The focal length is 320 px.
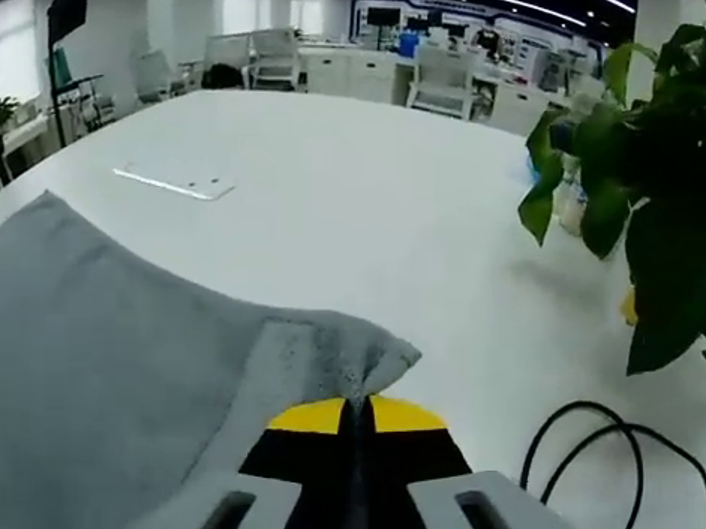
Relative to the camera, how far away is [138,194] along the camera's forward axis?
0.375 m

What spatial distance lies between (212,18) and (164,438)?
5493 millimetres

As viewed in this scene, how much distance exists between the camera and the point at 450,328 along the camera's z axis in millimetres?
240

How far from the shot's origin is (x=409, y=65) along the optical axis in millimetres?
2270

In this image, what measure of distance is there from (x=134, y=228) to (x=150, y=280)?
11.7cm

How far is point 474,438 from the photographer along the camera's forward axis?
0.173m

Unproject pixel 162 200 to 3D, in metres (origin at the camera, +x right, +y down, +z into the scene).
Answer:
(-0.255, -0.086, 0.364)

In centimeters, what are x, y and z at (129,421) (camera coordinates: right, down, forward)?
(-14.0, 10.1, 14.5)

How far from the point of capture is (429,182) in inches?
17.00

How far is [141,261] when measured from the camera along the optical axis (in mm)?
265

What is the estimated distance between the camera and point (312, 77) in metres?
2.503

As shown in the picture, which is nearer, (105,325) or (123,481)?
(123,481)

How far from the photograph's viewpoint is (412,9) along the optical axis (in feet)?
16.146

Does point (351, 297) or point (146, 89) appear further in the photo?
point (146, 89)

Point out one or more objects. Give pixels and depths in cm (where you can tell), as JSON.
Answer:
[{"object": "flat white plate", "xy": [171, 180], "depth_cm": 40.5}, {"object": "potted plant", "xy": [685, 231]}, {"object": "towel", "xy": [77, 372]}]

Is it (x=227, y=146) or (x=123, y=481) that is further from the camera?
(x=227, y=146)

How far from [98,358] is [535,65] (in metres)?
3.789

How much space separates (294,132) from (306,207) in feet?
0.917
